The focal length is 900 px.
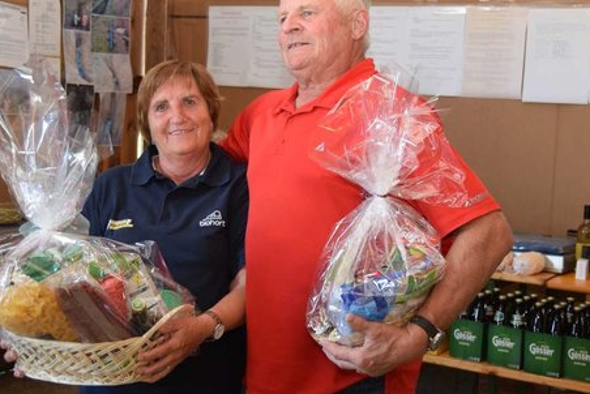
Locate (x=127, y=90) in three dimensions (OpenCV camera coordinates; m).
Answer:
(-0.97, -0.62, 5.23)

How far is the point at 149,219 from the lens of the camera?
203 centimetres

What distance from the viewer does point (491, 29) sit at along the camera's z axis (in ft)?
14.1

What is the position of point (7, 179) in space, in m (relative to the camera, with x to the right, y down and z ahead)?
(-0.63, -0.04, 2.01)

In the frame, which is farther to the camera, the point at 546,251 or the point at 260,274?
the point at 546,251

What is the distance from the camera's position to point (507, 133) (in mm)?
4309

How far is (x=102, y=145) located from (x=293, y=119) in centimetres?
53

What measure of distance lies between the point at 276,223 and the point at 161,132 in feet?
1.24

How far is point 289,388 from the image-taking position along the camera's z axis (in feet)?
6.24

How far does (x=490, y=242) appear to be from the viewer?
1782mm

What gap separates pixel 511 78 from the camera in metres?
4.27

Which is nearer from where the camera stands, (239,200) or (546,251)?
(239,200)

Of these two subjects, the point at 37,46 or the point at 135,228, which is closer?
the point at 135,228

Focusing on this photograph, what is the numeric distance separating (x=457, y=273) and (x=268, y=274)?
1.34ft

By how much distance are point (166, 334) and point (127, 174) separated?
51 centimetres

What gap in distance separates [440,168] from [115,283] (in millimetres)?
680

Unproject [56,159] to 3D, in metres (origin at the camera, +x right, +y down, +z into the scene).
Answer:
(-0.52, -0.08, 1.98)

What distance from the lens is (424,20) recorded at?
4.47 metres

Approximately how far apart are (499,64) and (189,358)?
2.78 meters

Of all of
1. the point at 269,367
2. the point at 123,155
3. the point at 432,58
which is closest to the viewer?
the point at 269,367

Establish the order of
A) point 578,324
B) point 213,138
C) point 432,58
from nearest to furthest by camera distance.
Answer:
point 213,138, point 578,324, point 432,58

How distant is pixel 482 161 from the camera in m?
4.40

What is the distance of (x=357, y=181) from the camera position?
181 cm
